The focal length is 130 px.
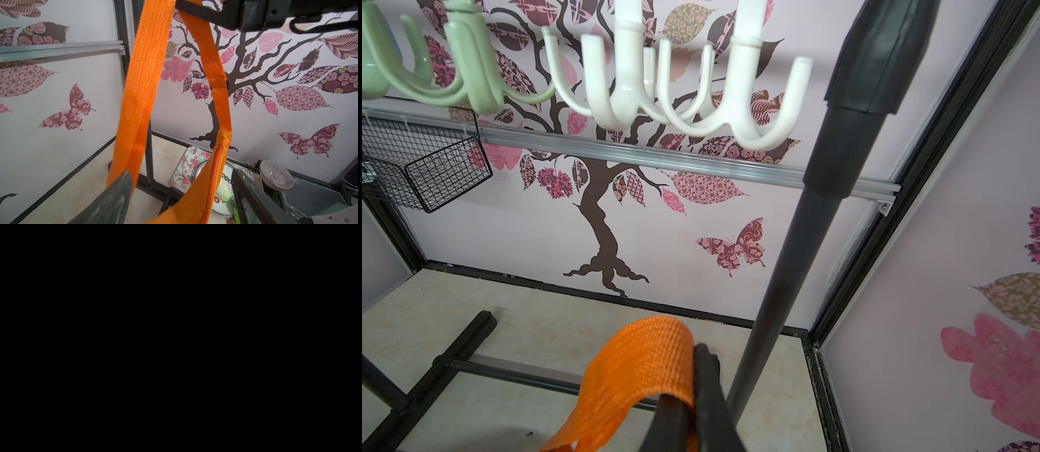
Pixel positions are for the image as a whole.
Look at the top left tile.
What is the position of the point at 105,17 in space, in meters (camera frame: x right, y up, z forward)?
(-0.309, 0.350, 0.516)

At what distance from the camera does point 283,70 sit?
1.483ft

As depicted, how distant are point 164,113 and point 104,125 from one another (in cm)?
31.4

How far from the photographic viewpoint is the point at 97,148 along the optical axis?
62.2 centimetres

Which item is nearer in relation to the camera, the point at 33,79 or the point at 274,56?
the point at 33,79

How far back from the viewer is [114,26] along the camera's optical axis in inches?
22.19

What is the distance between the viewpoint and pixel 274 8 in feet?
0.313

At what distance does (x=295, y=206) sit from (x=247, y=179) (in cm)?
60.8

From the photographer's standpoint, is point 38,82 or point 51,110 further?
point 51,110

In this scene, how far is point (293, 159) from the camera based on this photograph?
562mm

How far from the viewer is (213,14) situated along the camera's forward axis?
0.432 ft

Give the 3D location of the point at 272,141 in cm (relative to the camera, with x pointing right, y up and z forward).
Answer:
(41.5, -14.1, 56.3)

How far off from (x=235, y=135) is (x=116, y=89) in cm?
65.1

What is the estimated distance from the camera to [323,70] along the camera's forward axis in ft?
1.366

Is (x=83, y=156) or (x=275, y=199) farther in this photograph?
(x=83, y=156)

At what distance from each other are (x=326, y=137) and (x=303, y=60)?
1.015ft

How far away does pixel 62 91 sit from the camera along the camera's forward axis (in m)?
0.445
